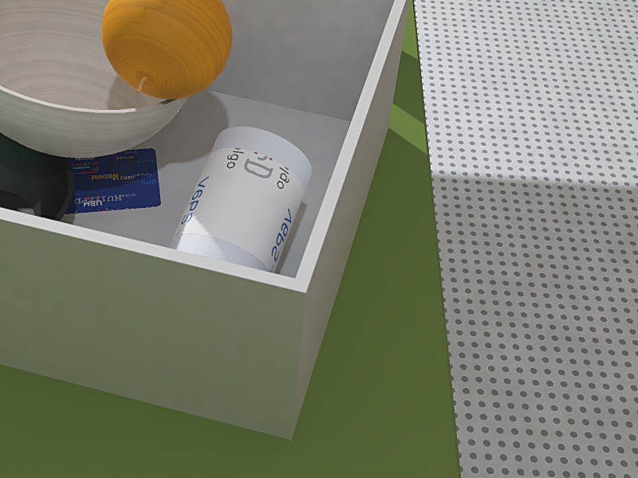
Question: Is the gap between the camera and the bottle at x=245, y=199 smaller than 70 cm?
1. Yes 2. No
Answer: 1

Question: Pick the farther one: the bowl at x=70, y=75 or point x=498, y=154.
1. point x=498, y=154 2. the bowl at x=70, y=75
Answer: 1

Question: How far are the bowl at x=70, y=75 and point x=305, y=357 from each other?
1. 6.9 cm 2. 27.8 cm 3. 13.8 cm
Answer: 2

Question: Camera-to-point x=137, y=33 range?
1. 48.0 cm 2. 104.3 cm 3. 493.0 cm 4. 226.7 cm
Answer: 1

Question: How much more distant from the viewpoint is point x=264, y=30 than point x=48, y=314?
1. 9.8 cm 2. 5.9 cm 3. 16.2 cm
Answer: 3

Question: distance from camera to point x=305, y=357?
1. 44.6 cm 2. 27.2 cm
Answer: 1

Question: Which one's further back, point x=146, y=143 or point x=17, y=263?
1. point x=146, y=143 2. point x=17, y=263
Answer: 1

